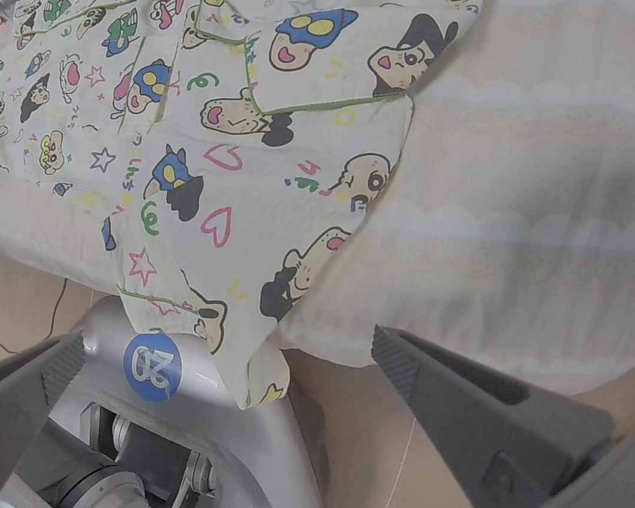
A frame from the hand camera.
Question: Point <28, 134> vs point <446, 129>: how much deeper into the scene is the first? (in centimetres) Just the number.
Answer: 5.3

Question: Point <47, 164> vs point <219, 124>: how much deeper into the scene is the first? (in centimetres) Just the number.
Answer: 3.6

Question: Depth estimate for point <115, 230>, please. (in centimetres) Just the number.
Answer: 19.3

Question: If you measured straight from point <219, 124> to point <115, 230> with a ruler, what would you get? (in centimetres) Just the number.
Answer: 11.2

Question: Tell me the distance from the viewpoint to point <160, 43>. (in centimetres) Just the number.
Answer: 18.9

Question: Tell me the distance from the viewpoint to point <310, 7>. (in centimetres) Just the number.
Answer: 16.6

